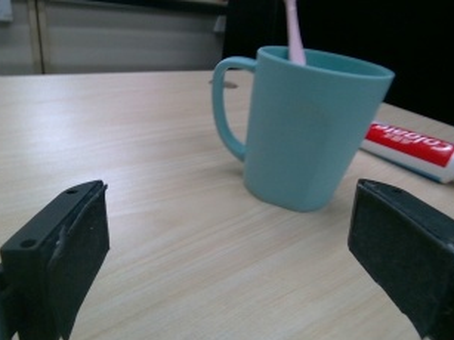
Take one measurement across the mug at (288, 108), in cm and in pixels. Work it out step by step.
Actual span ~ 11.1 cm
Edge pixels: (223, 61), (352, 155)
Span in pixels = sqrt((352 - 223)**2 + (155 - 61)**2) = 160 px
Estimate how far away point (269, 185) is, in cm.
23.1
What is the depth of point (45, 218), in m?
0.073
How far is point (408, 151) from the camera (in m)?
0.314
